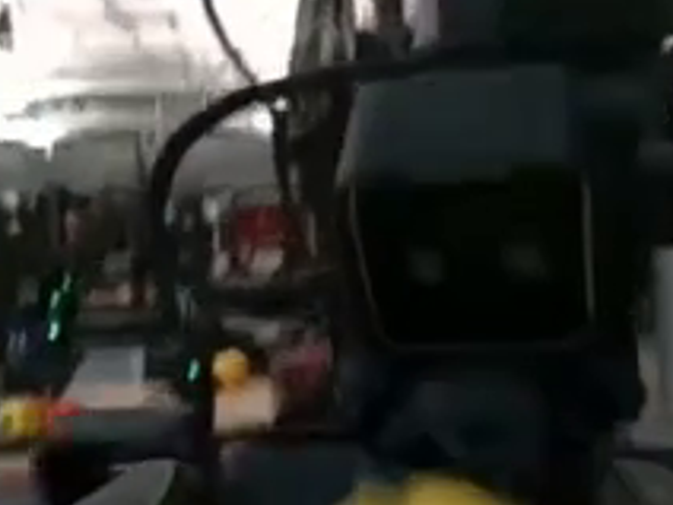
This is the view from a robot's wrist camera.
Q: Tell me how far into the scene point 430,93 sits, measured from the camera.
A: 7.8 in.
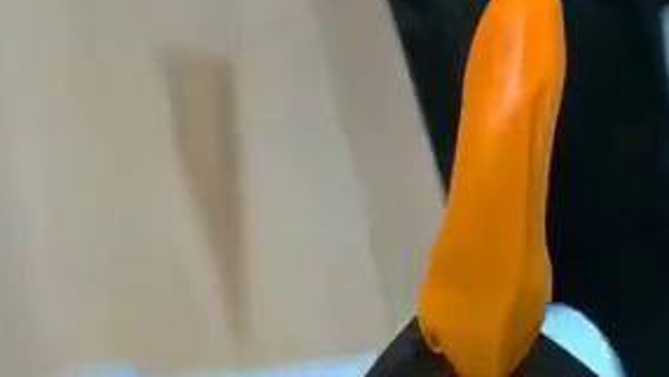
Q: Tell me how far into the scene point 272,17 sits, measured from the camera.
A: 13.6 in.
